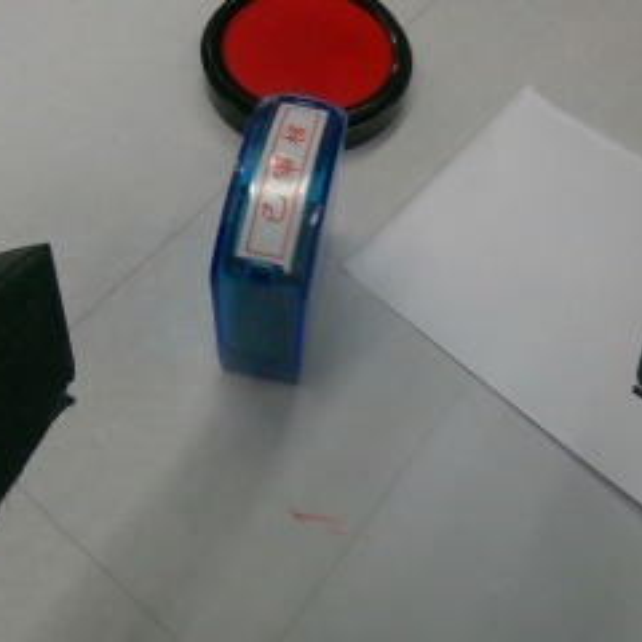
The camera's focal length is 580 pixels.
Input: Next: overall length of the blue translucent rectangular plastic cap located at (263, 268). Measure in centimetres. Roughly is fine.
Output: about 7cm
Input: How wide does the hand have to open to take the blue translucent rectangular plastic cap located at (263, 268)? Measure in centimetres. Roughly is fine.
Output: about 2cm
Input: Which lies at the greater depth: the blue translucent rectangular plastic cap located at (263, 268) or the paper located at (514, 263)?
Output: the paper
